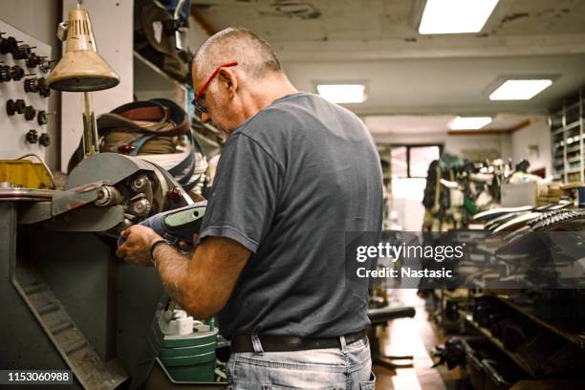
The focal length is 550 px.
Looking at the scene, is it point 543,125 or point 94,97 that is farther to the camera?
point 543,125

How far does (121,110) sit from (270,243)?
4.71 ft

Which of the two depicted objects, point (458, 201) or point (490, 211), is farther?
point (458, 201)

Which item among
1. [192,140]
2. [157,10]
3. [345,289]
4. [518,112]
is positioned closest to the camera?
[345,289]

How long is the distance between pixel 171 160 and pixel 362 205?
1.23 m

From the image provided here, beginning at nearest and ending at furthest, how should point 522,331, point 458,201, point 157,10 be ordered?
point 157,10, point 522,331, point 458,201

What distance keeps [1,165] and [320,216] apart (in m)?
1.19

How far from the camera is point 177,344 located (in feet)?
6.57

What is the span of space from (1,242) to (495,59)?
5913mm

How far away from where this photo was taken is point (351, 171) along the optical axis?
1.15 m

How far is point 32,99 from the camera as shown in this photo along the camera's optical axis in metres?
2.39

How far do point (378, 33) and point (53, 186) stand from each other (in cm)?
432

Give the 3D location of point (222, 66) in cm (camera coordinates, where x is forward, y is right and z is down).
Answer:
(126, -16, -29)

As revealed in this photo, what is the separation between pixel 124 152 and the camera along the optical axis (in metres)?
1.93

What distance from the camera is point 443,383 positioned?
4457 mm

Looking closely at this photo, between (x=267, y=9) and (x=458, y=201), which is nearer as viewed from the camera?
(x=267, y=9)

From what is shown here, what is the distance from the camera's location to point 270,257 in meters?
1.11

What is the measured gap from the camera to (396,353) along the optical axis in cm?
543

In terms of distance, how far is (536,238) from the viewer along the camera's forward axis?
2.61 m

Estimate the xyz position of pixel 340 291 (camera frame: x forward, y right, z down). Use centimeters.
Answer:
(115, 10, 20)

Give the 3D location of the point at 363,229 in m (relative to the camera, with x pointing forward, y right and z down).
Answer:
(1.19, 0.15, 0.08)

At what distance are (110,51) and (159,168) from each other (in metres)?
1.30

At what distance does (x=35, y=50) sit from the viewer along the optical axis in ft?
7.91
